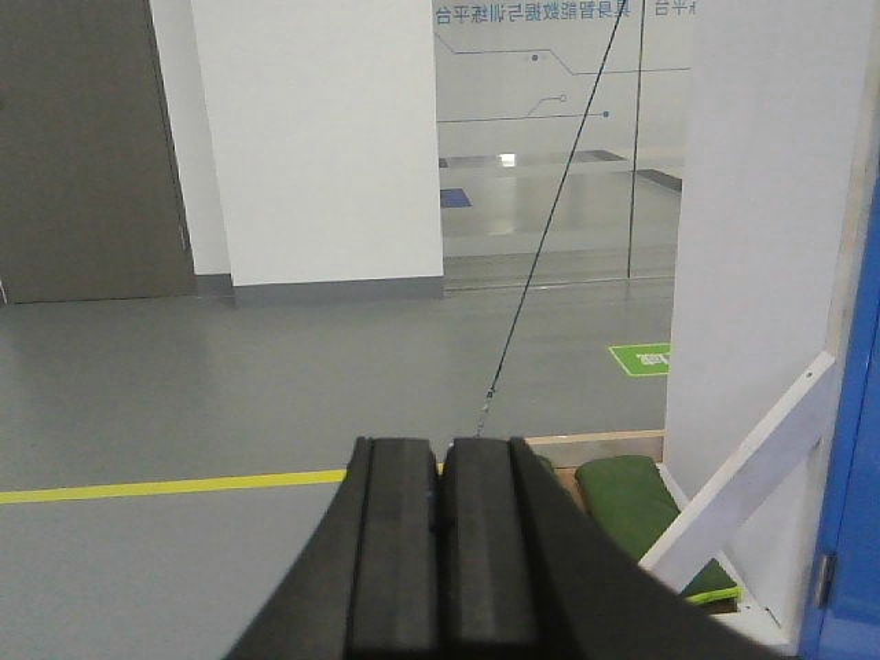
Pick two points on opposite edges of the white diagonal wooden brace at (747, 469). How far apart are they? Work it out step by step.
Real span ≈ 8.4 cm
Edges: (731, 455), (772, 491)
Span in pixels = √((772 − 731)² + (491 − 455)²) = 55 px
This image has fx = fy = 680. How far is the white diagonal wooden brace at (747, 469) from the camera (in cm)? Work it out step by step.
Depth = focal length × real span ÷ span in pixels = 680 × 8.4 ÷ 55 = 103.9 cm
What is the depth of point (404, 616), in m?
0.08
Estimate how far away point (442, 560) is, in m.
0.09
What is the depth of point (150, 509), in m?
1.73
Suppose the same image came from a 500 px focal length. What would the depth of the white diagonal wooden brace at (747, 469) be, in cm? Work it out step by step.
Depth = focal length × real span ÷ span in pixels = 500 × 8.4 ÷ 55 = 76.4 cm
